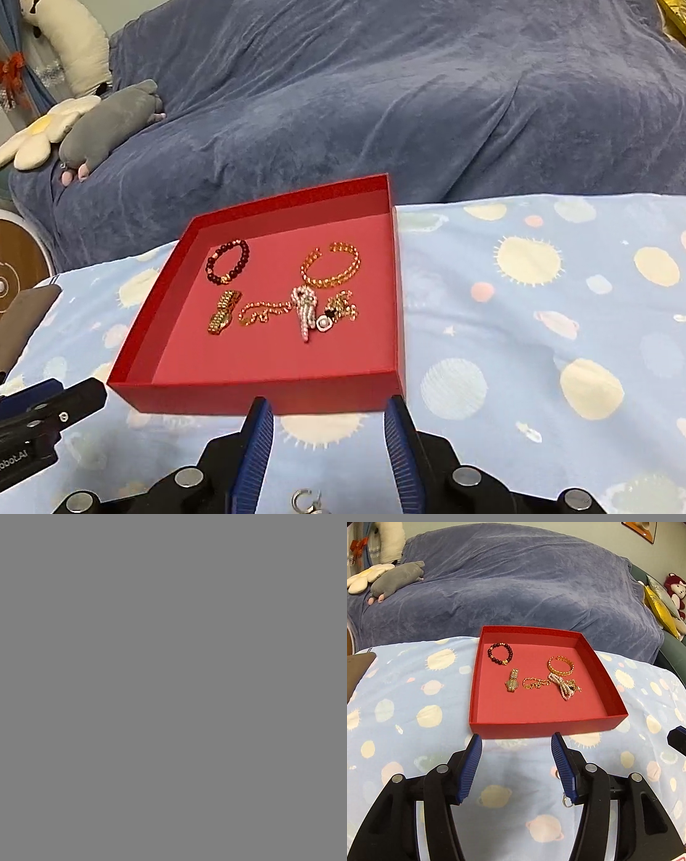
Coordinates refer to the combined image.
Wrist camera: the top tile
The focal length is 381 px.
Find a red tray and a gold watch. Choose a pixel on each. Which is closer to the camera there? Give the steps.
Red tray: at (273, 355), depth ≈ 31.5 cm
Gold watch: at (221, 312), depth ≈ 36.3 cm
Compare the depths: 31.5 < 36.3
Closer to the camera: red tray
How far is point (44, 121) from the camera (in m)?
1.026
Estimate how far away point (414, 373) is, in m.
0.269
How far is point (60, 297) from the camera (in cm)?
50.9
